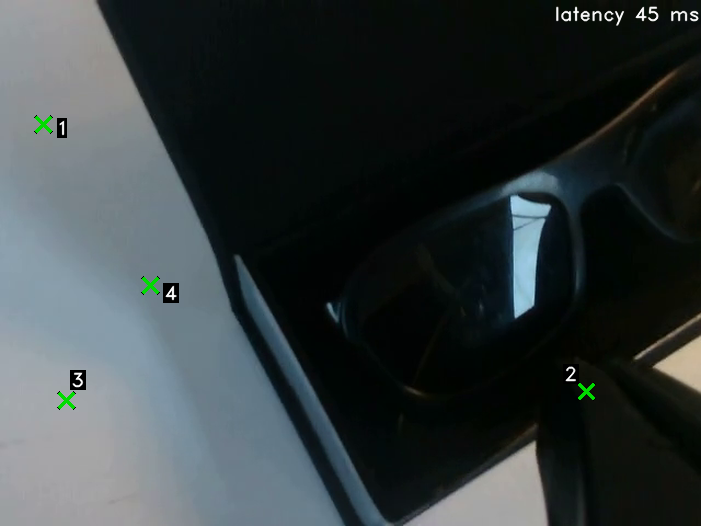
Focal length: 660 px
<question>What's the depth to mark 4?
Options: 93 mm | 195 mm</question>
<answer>195 mm</answer>
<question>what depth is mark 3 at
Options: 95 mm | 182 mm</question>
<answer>182 mm</answer>
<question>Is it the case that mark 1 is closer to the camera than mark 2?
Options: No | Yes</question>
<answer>No</answer>
